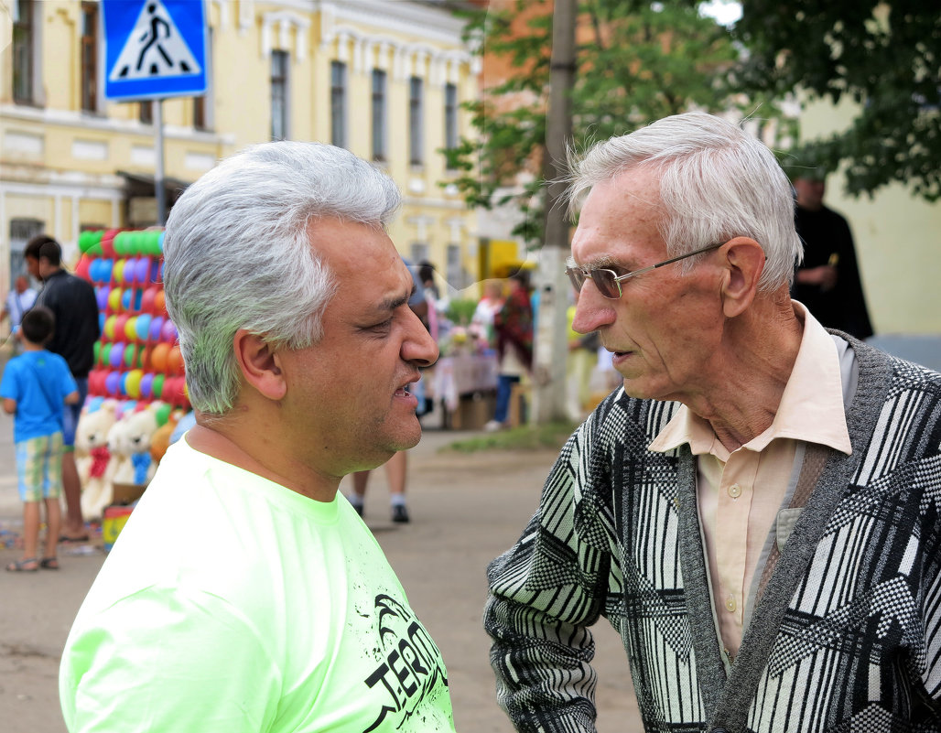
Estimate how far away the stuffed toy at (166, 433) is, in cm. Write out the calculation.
Endpoints: (182, 410), (152, 459)
Physical size ≈ 32.9 cm
Apparent size = sqrt((182 - 152)^2 + (459 - 410)^2) = 57 px
Focal length ≈ 1270 px
Depth = focal length * physical size / apparent size = 1270 * 32.9 / 57 = 733.0 cm
